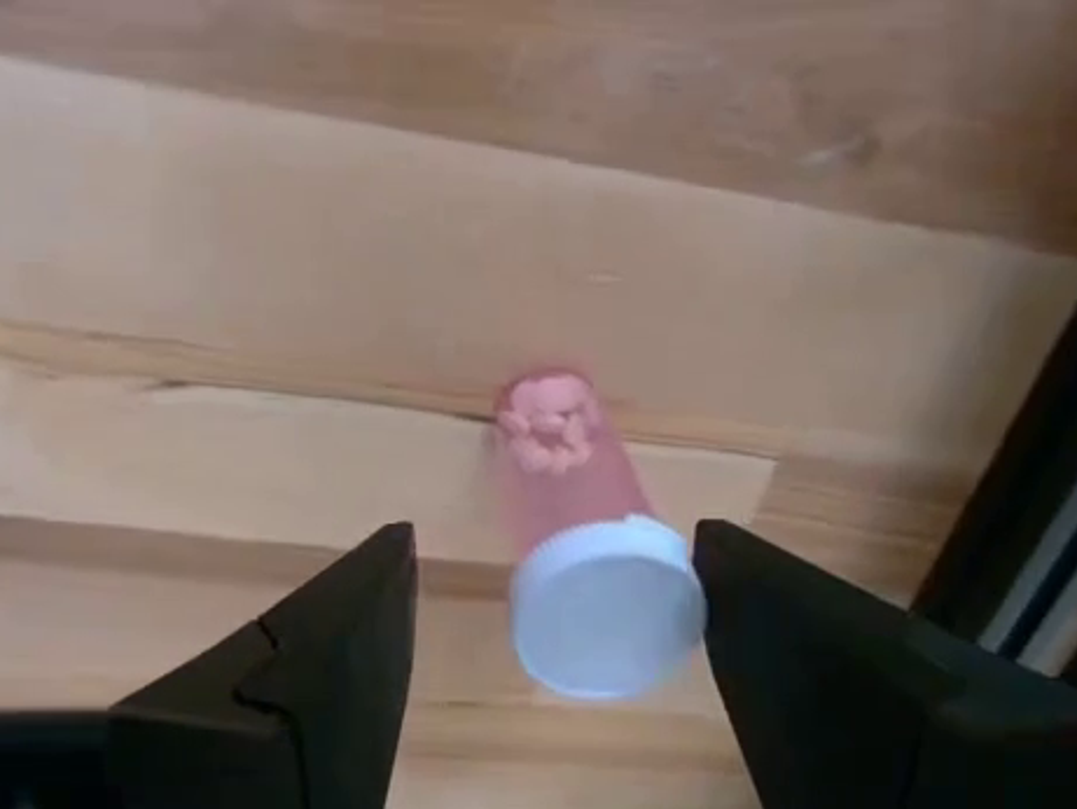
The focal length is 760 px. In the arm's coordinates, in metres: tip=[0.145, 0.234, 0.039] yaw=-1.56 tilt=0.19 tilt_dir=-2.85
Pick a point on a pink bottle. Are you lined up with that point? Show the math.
Pink bottle: at (580, 550)
Going straight down, the gripper lands at: (569, 550)
Error right in the image ≈ -0.001 m
Error up in the image ≈ 0.008 m
Image right, in the arm's axes = (cos(yaw), sin(yaw)) = (cos(-1.56), sin(-1.56)) = (0.011, -1.000)
Image up, in the arm's axes = (-sin(yaw), cos(yaw)) = (1.000, 0.011)
Move = error right * image right + error up * image up = -0.001 * (0.011, -1.000) + 0.008 * (1.000, 0.011) = (0.008, 0.001) m
Target = tip + move = (0.145, 0.234) + (0.008, 0.001) = (0.153, 0.235) m
Distance to move = sqrt(0.008^2 + 0.001^2) = 0.008 m
Lined up (within 0.02 m)? 0.008 < 0.02, so yes
